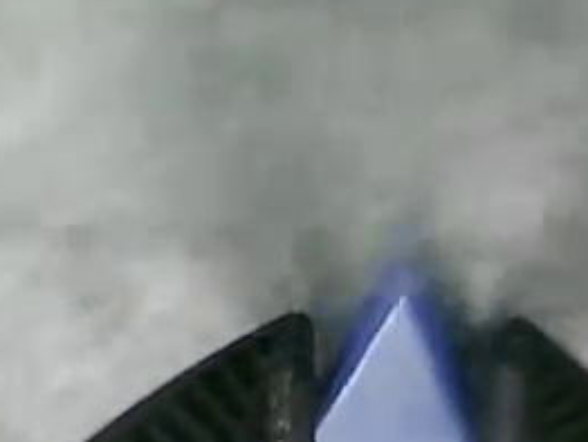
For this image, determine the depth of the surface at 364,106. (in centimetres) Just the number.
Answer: 10.8
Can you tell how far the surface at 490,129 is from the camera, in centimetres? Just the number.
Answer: 10.8
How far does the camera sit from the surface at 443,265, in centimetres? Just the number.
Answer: 11.9
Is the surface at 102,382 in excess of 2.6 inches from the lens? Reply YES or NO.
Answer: YES
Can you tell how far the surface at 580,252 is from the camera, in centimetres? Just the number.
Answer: 11.6
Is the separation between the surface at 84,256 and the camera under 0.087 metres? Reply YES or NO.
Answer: NO
